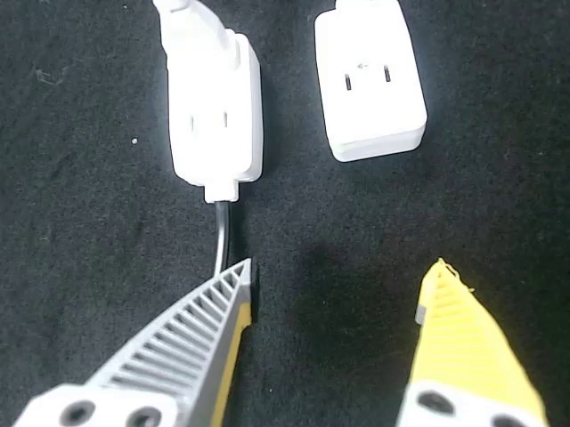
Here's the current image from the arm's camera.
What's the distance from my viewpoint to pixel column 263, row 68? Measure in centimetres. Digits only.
15.5
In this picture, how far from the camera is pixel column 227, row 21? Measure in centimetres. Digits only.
16.1
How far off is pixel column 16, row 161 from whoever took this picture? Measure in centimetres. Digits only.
17.0
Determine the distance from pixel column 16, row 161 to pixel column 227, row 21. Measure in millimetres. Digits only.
105
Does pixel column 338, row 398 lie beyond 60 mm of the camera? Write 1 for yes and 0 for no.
1
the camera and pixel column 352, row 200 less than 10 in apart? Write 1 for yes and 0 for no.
1
